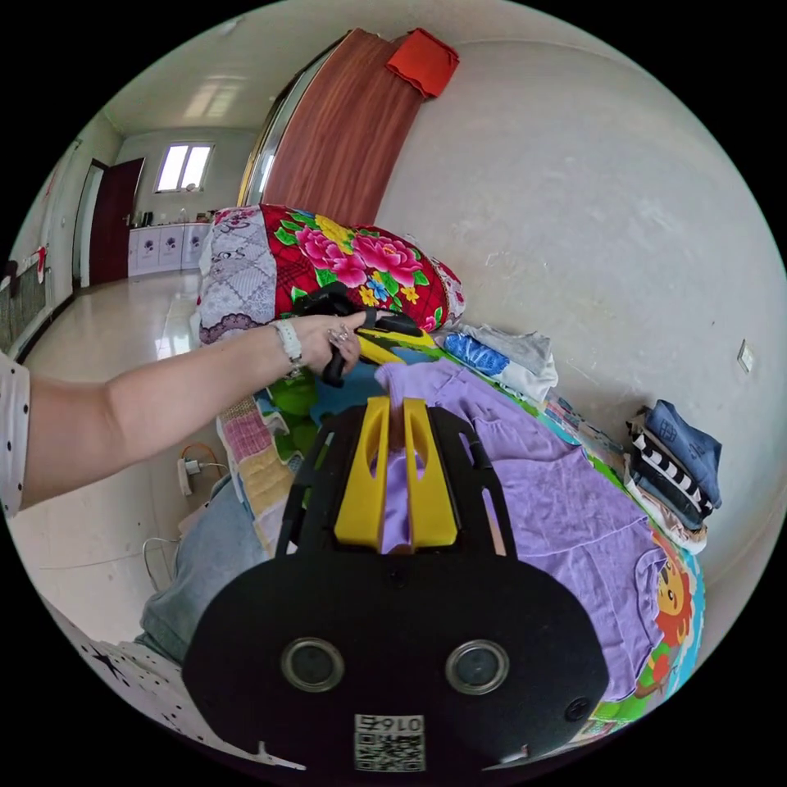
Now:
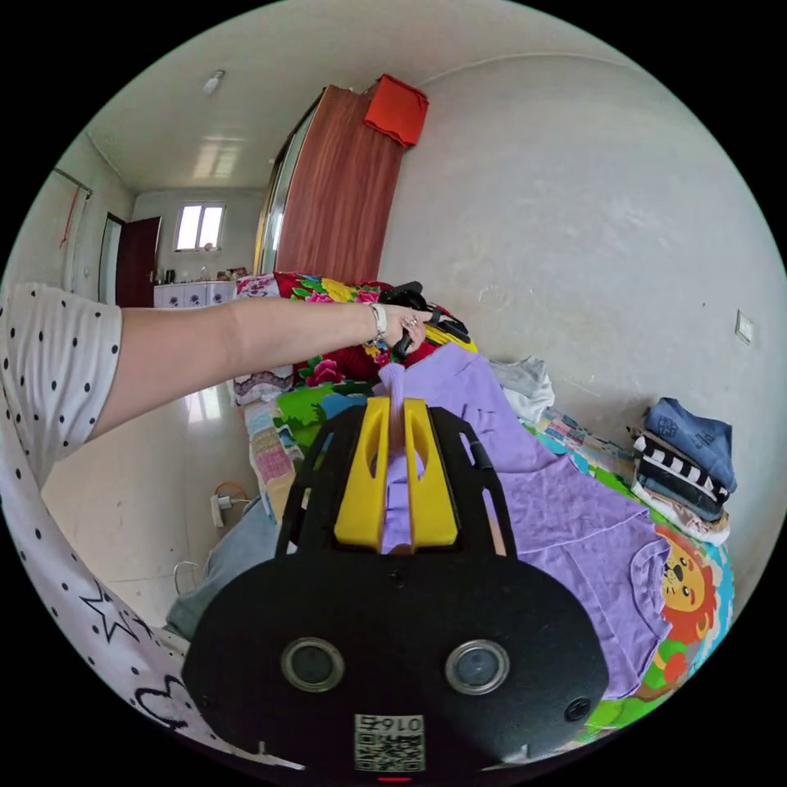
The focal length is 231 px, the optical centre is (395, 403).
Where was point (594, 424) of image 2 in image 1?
[588, 411]
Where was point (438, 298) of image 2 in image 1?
[440, 254]
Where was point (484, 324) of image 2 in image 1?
[489, 289]
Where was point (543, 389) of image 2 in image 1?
[548, 368]
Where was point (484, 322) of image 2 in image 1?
[489, 287]
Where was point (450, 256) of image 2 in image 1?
[460, 212]
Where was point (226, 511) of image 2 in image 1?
[194, 477]
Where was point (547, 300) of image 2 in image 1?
[560, 277]
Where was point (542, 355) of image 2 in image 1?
[547, 332]
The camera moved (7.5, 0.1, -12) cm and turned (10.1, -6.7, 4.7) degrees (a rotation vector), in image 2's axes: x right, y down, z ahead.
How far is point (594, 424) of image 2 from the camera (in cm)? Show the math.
Match in image 1: (588, 411)
Lens distortion: too large to triangulate
Estimated depth ≈ 93.9 cm
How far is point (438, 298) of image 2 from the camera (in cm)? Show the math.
Match in image 1: (440, 254)
Lens distortion: too large to triangulate
Estimated depth ≈ 153.3 cm
